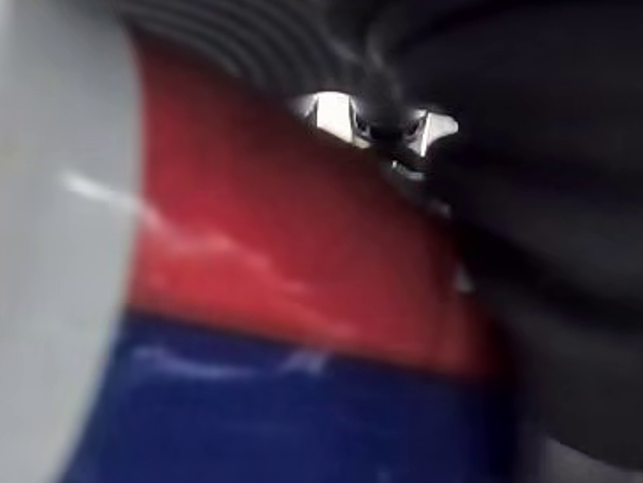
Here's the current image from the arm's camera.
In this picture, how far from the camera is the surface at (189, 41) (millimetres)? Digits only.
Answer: 74
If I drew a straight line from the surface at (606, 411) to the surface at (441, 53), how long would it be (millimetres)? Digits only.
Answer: 48
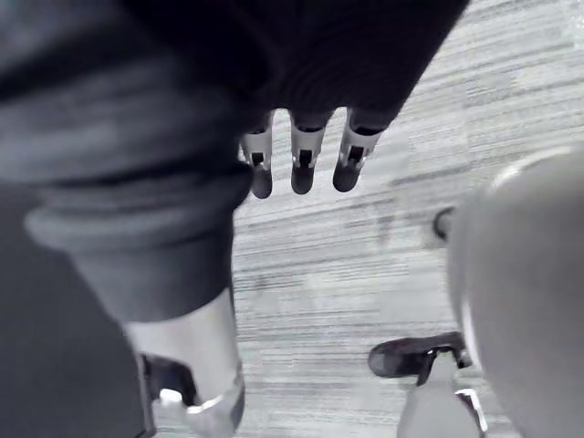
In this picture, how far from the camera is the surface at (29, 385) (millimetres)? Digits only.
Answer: 288
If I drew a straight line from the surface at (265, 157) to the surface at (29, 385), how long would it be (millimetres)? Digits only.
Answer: 368
